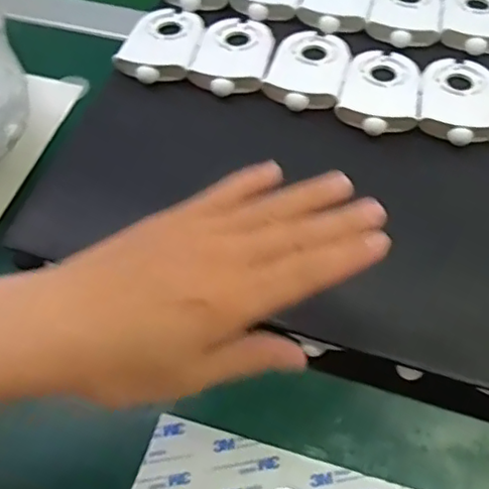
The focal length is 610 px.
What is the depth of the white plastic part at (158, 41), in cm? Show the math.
Edge pixels: (182, 11), (146, 84)
Actual size: about 6.6 cm
Apparent size = sqrt((182 - 146)^2 + (84 - 11)^2) = 81 px
Depth = focal length * actual size / apparent size = 610 * 6.6 / 81 = 49.7 cm
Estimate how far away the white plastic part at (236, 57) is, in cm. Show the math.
Edge pixels: (246, 20), (220, 96)
Actual size: about 6.4 cm
Apparent size = sqrt((246 - 220)^2 + (96 - 20)^2) = 80 px
Depth = focal length * actual size / apparent size = 610 * 6.4 / 80 = 48.8 cm
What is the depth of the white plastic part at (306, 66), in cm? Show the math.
Edge pixels: (317, 32), (292, 111)
Actual size: about 6.5 cm
Apparent size = sqrt((317 - 292)^2 + (111 - 32)^2) = 83 px
Depth = focal length * actual size / apparent size = 610 * 6.5 / 83 = 47.8 cm
